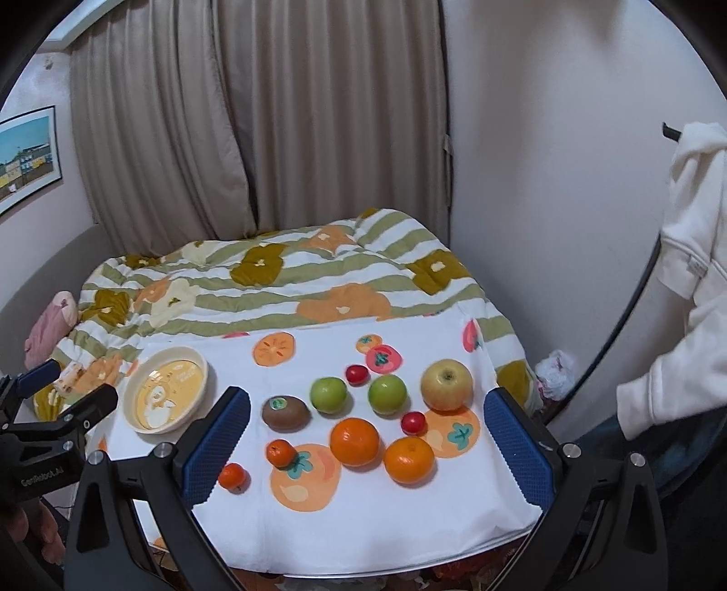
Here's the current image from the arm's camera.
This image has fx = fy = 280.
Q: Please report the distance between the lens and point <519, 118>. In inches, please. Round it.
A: 26 inches
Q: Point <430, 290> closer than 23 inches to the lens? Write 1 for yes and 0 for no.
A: 0
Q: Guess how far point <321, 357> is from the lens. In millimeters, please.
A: 460 millimeters
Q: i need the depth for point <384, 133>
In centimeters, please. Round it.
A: 119 centimeters
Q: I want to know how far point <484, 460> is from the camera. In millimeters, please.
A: 294 millimeters
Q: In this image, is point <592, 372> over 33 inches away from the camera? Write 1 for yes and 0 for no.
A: 0
